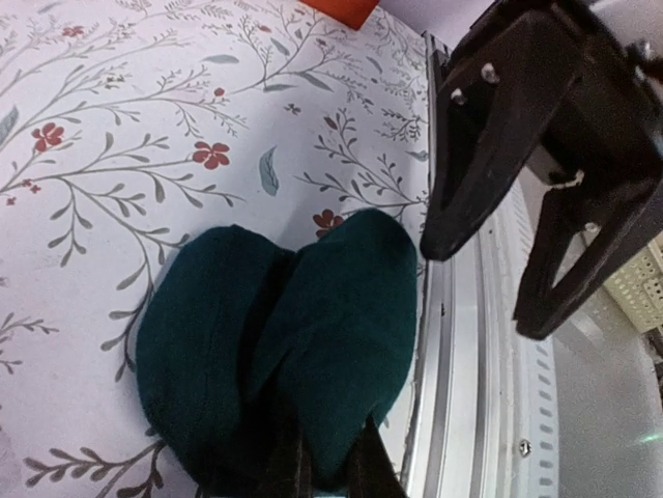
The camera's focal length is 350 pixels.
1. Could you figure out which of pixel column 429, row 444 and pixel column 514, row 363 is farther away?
pixel column 514, row 363
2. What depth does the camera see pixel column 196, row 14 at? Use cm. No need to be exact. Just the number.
20
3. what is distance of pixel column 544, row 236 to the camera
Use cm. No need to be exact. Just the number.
13
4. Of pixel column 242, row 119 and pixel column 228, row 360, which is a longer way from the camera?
pixel column 242, row 119
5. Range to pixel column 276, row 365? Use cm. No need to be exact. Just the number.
9
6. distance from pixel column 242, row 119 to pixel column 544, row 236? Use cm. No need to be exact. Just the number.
15
